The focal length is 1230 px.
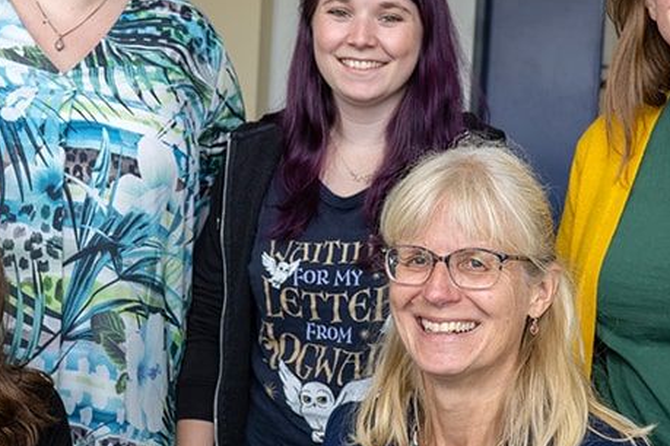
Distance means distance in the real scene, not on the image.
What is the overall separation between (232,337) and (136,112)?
36 centimetres

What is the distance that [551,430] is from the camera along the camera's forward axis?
1445 millimetres

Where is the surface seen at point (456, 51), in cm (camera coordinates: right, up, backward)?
(18, 25, -178)

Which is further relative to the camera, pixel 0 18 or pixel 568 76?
pixel 568 76

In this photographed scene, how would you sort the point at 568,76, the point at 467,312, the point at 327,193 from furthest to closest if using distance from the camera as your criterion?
the point at 568,76
the point at 327,193
the point at 467,312

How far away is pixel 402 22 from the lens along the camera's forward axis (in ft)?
5.65

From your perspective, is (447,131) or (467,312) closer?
(467,312)

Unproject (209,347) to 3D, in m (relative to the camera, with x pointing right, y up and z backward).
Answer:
(-0.19, -0.19, -1.86)

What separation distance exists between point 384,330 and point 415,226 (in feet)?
0.69

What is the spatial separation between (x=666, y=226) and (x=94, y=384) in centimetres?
86

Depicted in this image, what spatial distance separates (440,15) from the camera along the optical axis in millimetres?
1745

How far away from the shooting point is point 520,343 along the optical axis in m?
1.52

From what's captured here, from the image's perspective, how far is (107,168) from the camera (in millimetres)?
1765

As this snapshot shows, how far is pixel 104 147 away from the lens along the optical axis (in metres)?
1.76

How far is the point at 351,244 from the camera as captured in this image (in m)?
1.71

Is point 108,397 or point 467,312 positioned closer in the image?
point 467,312

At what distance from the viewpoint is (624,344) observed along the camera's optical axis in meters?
1.53

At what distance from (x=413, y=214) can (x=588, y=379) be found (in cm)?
30

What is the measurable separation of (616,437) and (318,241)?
504 mm

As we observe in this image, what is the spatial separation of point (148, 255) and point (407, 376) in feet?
1.52

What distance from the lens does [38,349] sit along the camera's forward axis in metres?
1.81

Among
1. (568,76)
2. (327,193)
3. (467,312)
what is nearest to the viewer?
(467,312)

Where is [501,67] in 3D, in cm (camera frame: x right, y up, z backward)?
(87, 81, -640)
